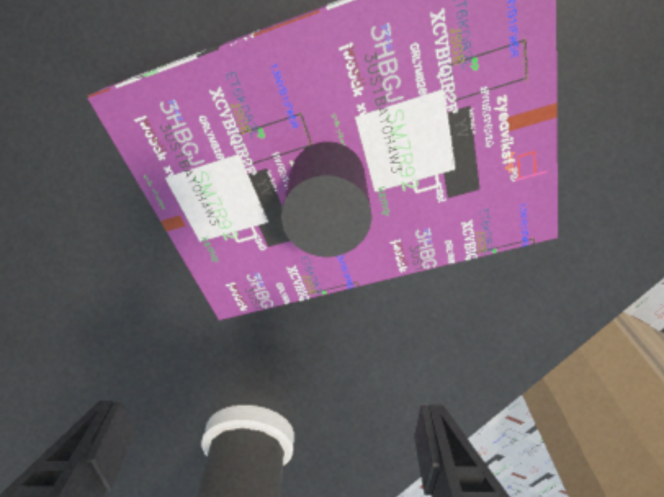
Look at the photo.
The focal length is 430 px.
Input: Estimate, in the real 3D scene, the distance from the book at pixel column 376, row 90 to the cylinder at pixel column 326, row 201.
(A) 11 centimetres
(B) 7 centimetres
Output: B
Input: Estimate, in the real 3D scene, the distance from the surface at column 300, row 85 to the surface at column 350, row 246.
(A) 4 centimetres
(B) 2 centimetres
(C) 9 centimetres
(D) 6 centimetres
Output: C
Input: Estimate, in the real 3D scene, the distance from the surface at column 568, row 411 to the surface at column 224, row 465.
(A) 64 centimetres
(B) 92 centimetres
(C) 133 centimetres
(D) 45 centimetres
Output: C
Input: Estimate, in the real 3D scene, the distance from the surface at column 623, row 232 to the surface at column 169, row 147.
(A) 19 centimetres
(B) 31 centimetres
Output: B
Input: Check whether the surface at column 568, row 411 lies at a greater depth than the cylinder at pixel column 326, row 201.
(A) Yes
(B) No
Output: A
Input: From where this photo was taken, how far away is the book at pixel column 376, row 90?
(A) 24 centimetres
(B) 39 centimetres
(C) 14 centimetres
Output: A
